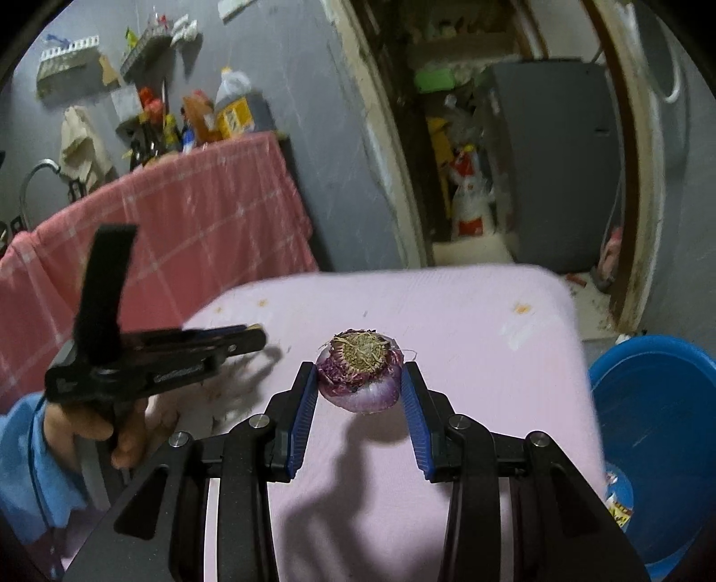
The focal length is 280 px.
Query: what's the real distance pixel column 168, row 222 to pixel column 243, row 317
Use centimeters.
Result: ~21.1 centimeters
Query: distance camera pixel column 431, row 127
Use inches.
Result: ~49.1 inches
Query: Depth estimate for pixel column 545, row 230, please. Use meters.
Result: ~0.846 meters
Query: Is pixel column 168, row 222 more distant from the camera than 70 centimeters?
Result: no
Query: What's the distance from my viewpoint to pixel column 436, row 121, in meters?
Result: ~1.239 meters
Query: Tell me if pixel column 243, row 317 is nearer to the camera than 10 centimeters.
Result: no
